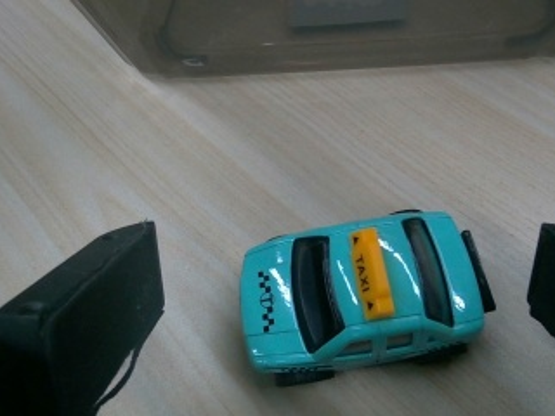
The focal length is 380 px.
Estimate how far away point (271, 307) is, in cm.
9.9
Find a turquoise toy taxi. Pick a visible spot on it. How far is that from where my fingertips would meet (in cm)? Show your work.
Where the fingertips would meet: pixel (339, 229), depth ≈ 11.2 cm
Turquoise toy taxi: pixel (368, 290), depth ≈ 9.5 cm
Forward = object depth − fingertip depth = 9.5 − 11.2 = -1.7 cm
Right of the fingertips ≈ 0.6 cm
Down from the fingertips ≈ 1.4 cm
Total distance = √(forward² + right² + down²) = √((-1.7)² + 0.6² + 1.4²) = 2.3 cm
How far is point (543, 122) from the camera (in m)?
0.139
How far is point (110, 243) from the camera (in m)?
0.071
